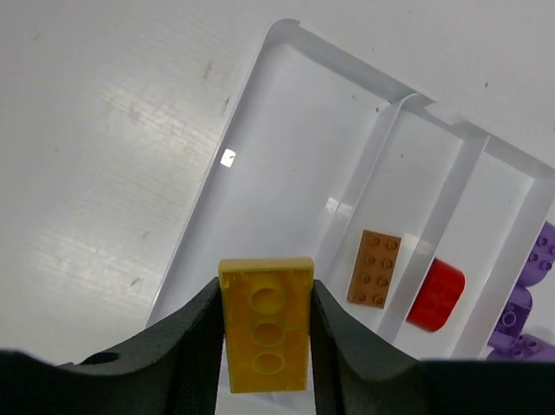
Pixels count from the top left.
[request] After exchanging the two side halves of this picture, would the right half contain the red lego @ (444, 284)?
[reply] No.
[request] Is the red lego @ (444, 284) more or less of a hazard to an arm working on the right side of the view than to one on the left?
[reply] More.
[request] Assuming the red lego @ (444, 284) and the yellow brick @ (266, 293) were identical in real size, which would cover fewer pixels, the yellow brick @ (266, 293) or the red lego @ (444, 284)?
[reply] The red lego.
